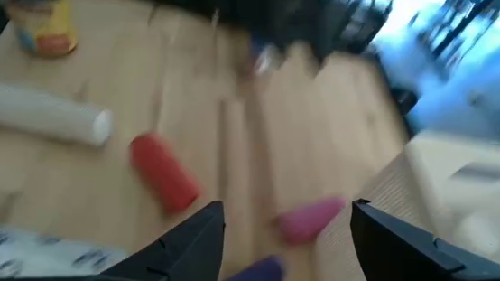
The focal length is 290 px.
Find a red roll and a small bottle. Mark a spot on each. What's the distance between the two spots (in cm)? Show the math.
Red roll: at (171, 182), depth ≈ 34.7 cm
Small bottle: at (39, 16), depth ≈ 37.1 cm
Offset across the image ≈ 27.8 cm
Depth offset = 37.1 - 34.7 = 2.4 cm
Distance = √(offset across the image² + depth offset²) = √(27.8² + 2.4²) = 27.9 cm
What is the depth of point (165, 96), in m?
0.458
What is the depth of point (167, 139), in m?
0.417
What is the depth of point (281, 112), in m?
0.527
